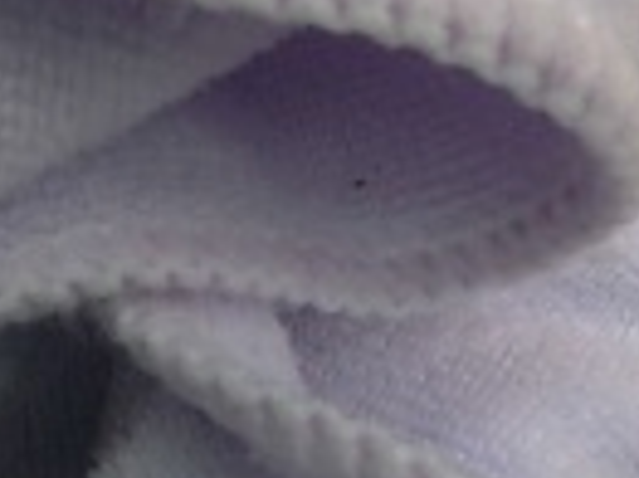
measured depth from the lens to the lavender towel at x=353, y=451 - 6.3 centimeters
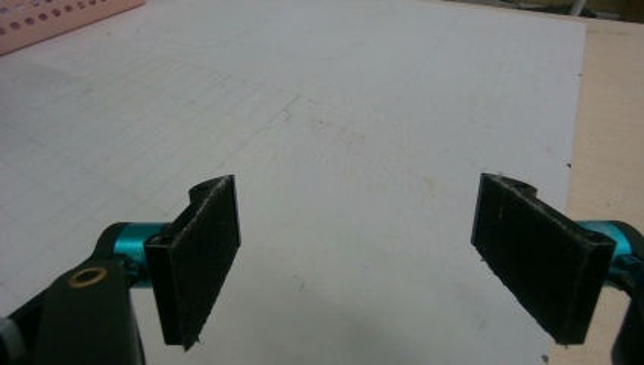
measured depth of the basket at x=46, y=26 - 38.9 centimeters
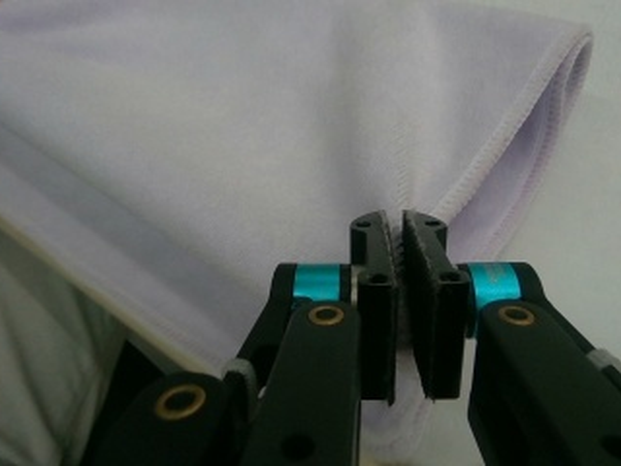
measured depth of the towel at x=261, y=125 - 18.5 centimeters
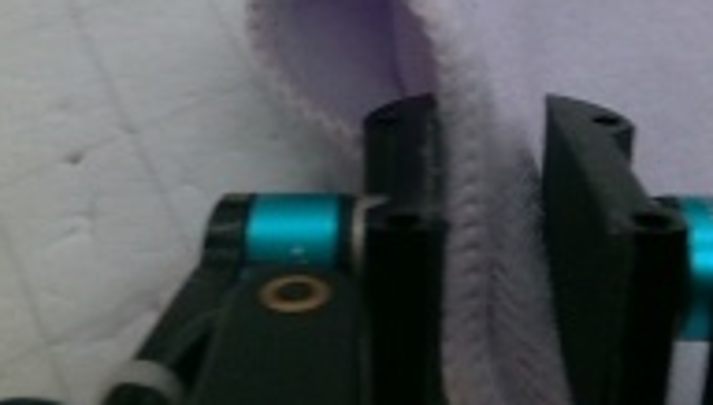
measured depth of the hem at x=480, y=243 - 8.6 centimeters
